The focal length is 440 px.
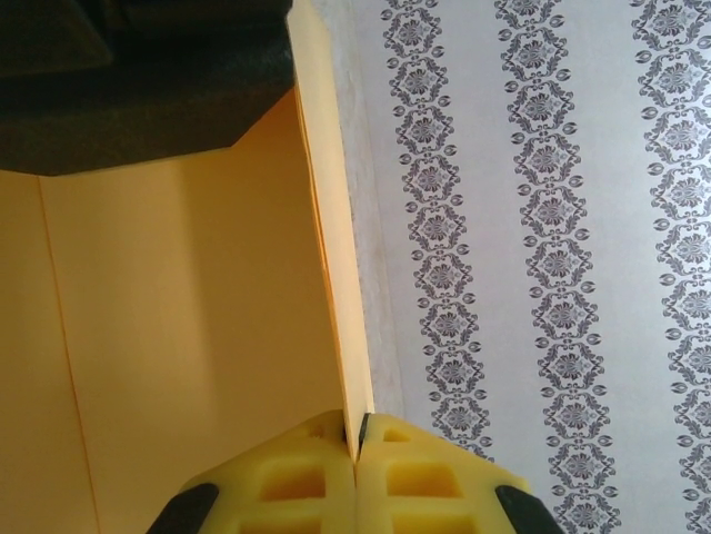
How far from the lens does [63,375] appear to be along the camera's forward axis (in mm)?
138

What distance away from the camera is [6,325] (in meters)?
0.136

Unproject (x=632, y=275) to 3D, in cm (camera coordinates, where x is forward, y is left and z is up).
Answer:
(47.7, -30.5, -0.4)

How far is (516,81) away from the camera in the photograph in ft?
1.634

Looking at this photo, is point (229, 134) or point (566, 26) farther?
point (566, 26)

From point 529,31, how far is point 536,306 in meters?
0.313

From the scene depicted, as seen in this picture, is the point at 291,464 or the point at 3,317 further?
the point at 3,317

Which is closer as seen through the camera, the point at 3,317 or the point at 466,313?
the point at 3,317

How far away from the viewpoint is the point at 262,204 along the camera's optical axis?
0.412 ft

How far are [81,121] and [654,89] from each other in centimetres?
56.1

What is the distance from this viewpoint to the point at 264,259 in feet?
0.420

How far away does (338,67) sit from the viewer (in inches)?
18.06

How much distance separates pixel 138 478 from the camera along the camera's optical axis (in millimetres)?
141

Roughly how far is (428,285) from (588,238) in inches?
7.39

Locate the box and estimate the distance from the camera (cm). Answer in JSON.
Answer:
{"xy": [188, 334], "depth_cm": 13.4}

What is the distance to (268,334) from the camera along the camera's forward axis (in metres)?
0.131

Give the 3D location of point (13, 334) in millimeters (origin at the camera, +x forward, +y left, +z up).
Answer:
(136, 108, -20)

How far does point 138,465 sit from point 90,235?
7.5 centimetres
